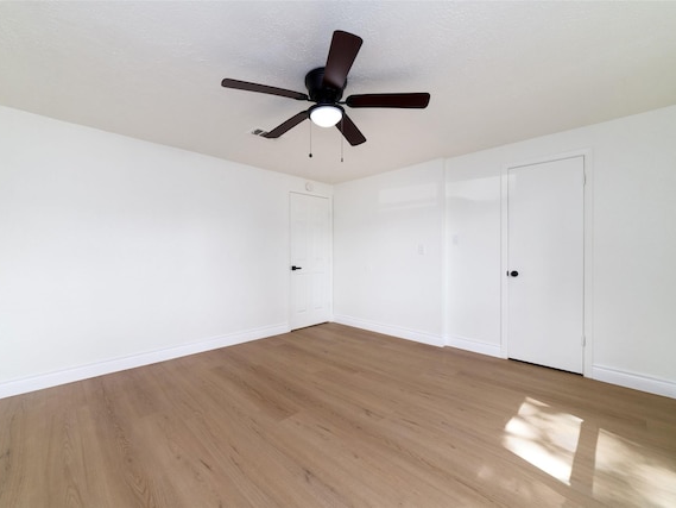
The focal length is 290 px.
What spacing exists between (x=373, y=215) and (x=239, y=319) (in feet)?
8.39

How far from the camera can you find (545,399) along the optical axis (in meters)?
2.50

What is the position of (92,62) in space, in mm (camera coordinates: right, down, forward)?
(-1616, -1252, 1799)

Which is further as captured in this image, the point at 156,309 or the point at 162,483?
the point at 156,309

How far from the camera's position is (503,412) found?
227 centimetres

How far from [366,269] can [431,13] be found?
354 centimetres

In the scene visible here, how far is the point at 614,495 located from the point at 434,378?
4.62 feet

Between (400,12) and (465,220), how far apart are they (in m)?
2.71

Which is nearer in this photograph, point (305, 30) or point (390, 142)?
point (305, 30)

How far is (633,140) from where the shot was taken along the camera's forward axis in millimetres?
2729

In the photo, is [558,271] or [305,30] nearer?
[305,30]

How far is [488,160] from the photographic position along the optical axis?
355 centimetres

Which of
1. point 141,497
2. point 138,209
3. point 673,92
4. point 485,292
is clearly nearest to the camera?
point 141,497

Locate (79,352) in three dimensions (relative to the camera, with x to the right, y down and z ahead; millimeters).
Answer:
(-2539, 965, 2675)

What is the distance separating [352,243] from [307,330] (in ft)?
5.33

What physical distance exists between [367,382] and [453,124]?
2.60 metres

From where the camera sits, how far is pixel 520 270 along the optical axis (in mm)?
3320

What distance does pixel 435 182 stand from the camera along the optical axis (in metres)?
3.89

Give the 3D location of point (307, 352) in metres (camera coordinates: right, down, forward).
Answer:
(-0.40, 1.23, 3.56)

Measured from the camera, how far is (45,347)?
2510 mm

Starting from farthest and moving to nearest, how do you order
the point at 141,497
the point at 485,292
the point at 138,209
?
the point at 485,292, the point at 138,209, the point at 141,497

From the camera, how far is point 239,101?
2.29 metres

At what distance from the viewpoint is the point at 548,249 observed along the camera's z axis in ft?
10.4
